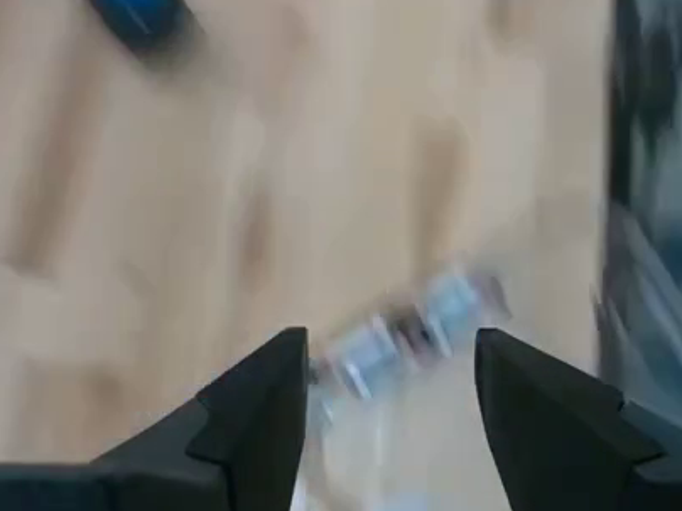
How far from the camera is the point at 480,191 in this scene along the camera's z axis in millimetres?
337

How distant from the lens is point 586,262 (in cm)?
34.8

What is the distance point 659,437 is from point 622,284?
323 millimetres

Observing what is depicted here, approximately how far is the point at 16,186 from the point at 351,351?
19.2cm

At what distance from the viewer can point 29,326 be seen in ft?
0.876

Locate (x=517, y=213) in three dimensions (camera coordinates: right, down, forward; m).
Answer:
(0.110, -0.026, 0.341)

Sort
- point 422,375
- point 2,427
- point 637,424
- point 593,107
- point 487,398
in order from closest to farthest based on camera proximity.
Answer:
1. point 637,424
2. point 487,398
3. point 2,427
4. point 422,375
5. point 593,107

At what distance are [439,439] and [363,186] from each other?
5.95 inches

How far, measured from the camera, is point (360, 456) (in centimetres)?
29.5

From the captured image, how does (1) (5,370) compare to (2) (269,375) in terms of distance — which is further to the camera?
(1) (5,370)

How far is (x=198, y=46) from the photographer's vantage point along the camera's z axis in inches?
12.11

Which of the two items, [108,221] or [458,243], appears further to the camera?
[458,243]

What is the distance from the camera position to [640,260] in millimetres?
360

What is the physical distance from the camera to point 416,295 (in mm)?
316

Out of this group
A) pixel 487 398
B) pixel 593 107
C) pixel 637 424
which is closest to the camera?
pixel 637 424

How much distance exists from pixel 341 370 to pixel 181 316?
0.296 ft

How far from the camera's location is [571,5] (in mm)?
375

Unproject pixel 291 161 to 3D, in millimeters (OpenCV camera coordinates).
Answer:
(-28, -53, 311)

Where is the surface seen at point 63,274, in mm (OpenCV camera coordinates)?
(-139, 9, 274)

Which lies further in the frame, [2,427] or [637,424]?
[2,427]

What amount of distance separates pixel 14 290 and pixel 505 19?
333 millimetres

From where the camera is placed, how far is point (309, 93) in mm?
319

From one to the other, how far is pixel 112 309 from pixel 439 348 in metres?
0.179
